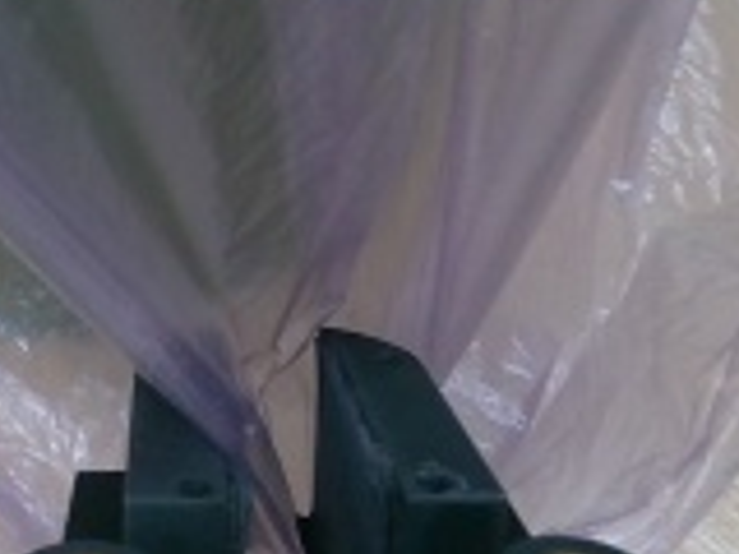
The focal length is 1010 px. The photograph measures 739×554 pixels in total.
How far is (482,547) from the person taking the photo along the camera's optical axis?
7.5 centimetres

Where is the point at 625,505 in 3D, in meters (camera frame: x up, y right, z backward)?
(-0.031, 0.034, -0.143)

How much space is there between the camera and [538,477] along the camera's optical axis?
5.67 inches

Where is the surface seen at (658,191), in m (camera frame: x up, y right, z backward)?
(0.014, 0.048, -0.186)

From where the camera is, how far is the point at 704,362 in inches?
6.61

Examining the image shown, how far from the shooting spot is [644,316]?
17.2 cm

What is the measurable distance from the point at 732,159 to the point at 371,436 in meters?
0.133

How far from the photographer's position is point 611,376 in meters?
0.162

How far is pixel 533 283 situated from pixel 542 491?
40mm

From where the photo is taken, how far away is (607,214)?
0.181 meters

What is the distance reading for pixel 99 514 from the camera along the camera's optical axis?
8.1cm

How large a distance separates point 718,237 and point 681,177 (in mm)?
12

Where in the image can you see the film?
(131, 80)

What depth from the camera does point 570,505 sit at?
141mm

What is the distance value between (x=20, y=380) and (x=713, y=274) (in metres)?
0.115
